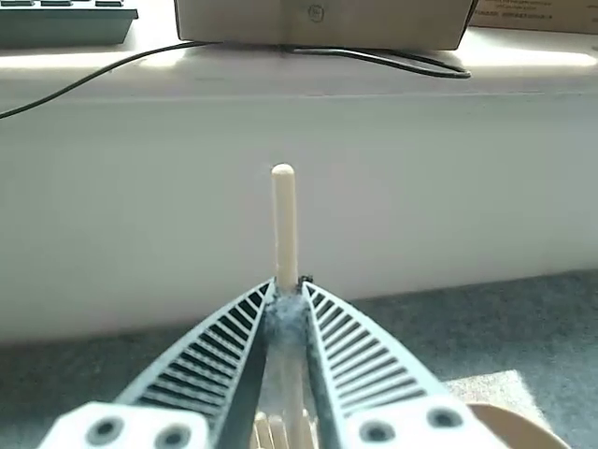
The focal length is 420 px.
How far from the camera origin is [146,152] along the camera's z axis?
310 millimetres

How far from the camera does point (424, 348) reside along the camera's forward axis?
0.428 metres

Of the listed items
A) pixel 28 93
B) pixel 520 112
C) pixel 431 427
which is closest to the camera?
pixel 431 427

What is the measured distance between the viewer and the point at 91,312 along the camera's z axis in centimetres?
40.5

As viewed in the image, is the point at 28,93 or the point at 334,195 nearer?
the point at 28,93

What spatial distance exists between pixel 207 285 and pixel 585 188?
397 mm

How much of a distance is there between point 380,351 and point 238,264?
31.9cm

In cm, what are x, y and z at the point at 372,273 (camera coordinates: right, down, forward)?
(7.9, 5.3, 45.6)

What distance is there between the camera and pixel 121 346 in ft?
1.362

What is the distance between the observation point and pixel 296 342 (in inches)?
4.83

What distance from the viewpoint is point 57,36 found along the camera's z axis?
9.91 inches

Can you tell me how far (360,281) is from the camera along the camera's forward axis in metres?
0.459

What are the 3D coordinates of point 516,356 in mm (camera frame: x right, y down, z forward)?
(218, 133, 425)

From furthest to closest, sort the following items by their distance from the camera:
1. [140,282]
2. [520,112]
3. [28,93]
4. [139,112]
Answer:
[140,282]
[520,112]
[139,112]
[28,93]

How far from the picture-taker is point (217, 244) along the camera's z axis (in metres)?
0.384

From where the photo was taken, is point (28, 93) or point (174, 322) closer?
point (28, 93)

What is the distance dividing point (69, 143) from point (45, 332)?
217 mm

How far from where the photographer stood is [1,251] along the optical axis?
1.115 feet

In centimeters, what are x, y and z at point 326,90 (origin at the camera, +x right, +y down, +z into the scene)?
(1.9, -9.2, 29.0)

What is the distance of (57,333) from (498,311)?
0.464 m

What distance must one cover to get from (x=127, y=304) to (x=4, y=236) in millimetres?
122

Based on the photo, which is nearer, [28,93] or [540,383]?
[28,93]
